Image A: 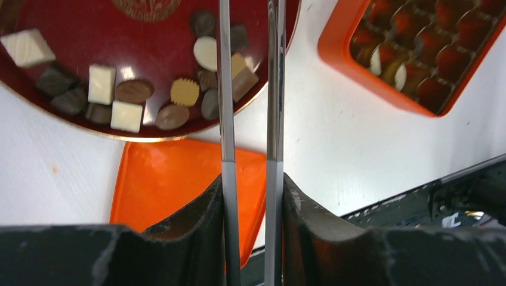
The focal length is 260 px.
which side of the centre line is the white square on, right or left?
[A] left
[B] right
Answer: [A] left
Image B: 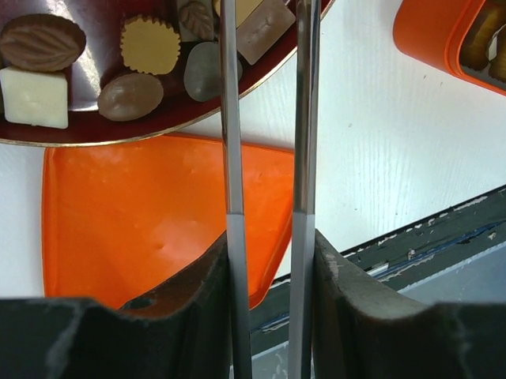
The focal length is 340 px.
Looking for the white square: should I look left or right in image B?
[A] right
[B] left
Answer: [B] left
